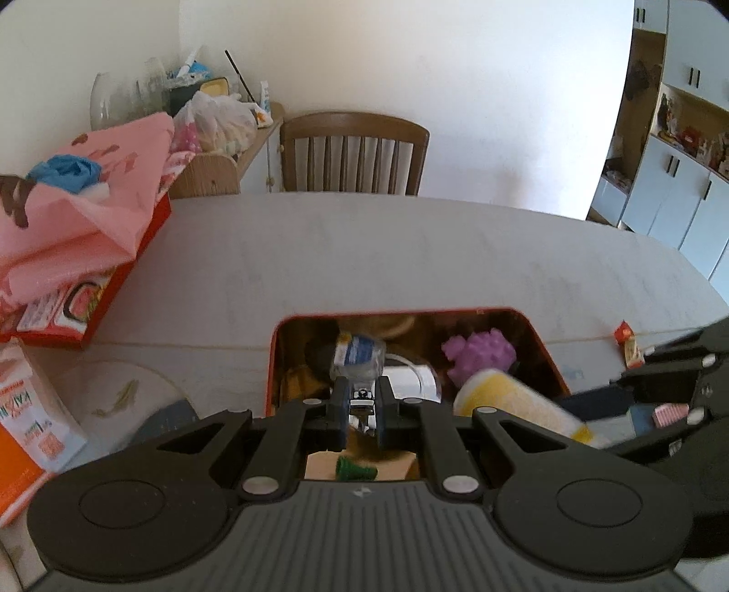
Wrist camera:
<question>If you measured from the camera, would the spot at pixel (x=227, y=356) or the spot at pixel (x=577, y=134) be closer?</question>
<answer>The spot at pixel (x=227, y=356).</answer>
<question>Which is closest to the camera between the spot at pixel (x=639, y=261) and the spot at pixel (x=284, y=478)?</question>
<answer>The spot at pixel (x=284, y=478).</answer>
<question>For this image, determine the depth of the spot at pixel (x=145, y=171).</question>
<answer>0.262 meters.</answer>
